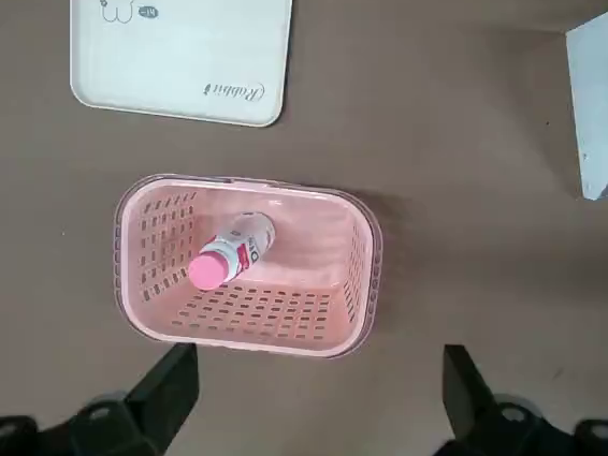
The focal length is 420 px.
[INFO] the pink cap est. width: 1.7 inches
[INFO] more remote of the pink basket and the bottle: the pink basket
[INFO] breadth of the pink basket: 7.8 inches
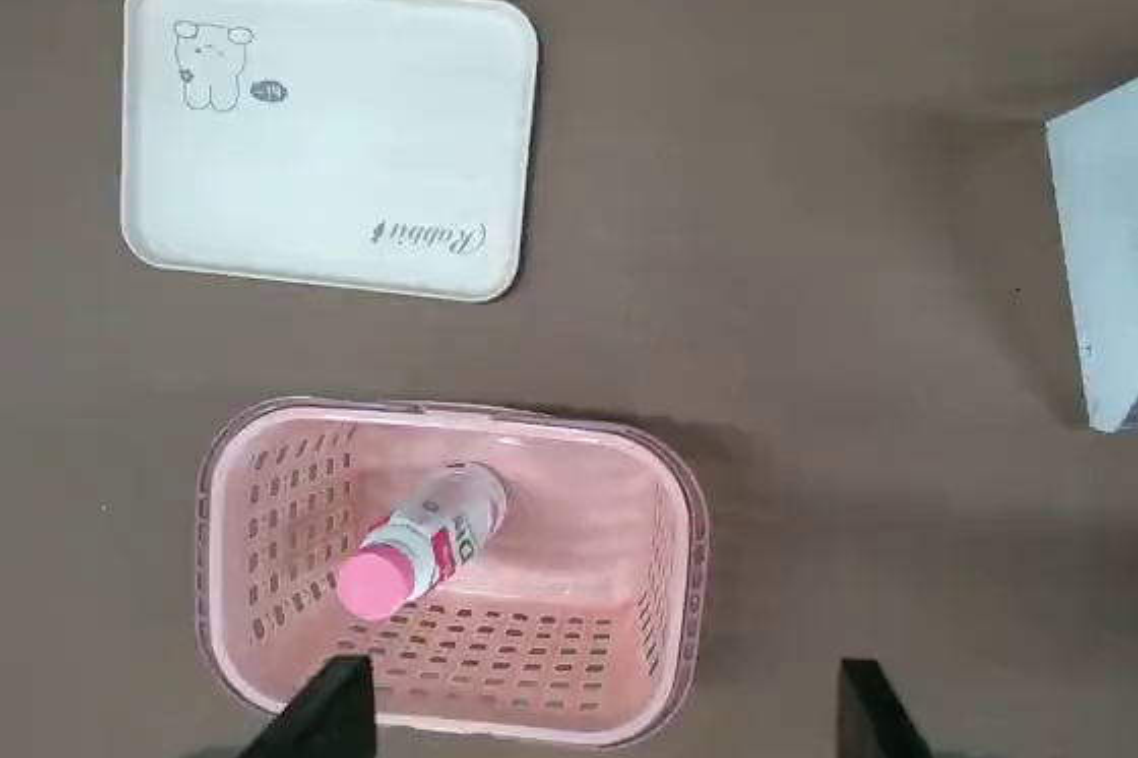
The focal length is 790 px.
[INFO] the pale pink perforated basket est. width: 7.9 inches
[INFO] more remote of the pink cap and the bottle: the bottle
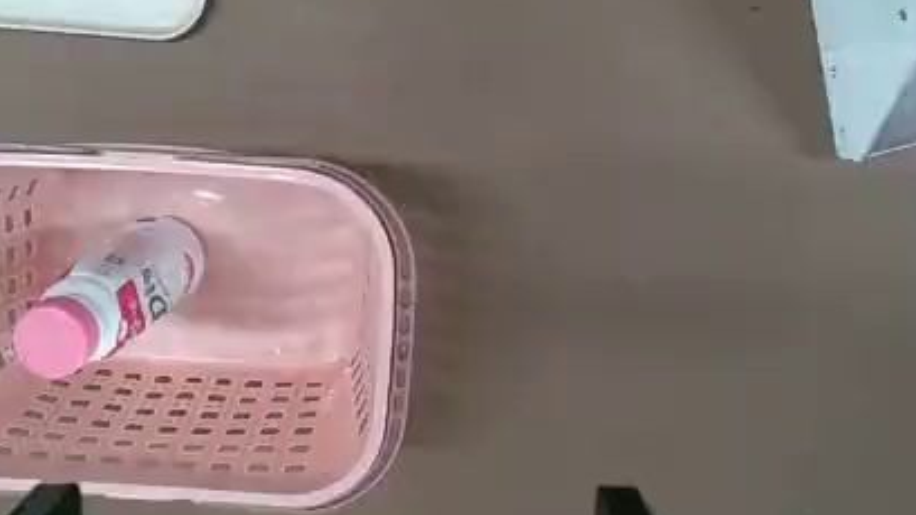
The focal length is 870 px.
[INFO] more remote of the pink basket and the pink cap: the pink basket
